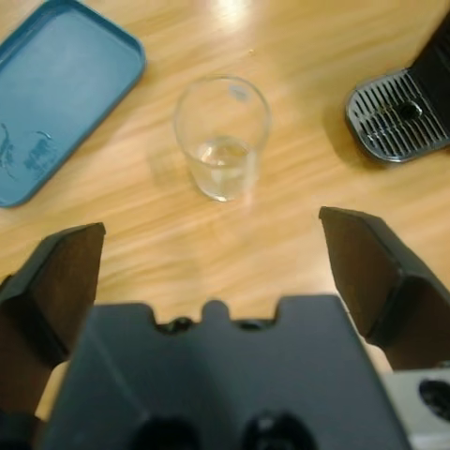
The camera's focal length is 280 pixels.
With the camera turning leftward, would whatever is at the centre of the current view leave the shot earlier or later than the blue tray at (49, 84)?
Earlier.
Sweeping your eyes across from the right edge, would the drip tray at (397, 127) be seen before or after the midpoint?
Before.
